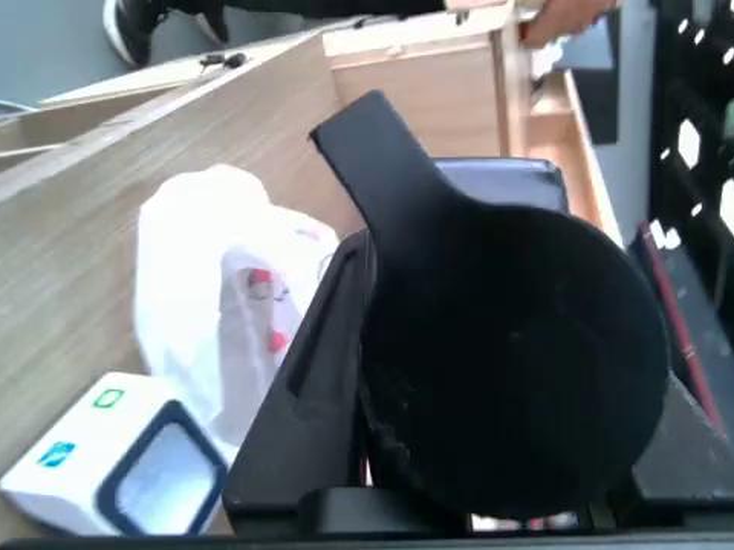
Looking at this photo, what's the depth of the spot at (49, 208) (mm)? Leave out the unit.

343

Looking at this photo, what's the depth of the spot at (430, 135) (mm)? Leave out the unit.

810

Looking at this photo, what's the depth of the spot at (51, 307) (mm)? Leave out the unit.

340

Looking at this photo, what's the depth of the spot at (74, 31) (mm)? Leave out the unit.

1171

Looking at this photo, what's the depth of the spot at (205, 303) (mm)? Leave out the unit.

375

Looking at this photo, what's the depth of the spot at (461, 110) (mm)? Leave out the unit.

780

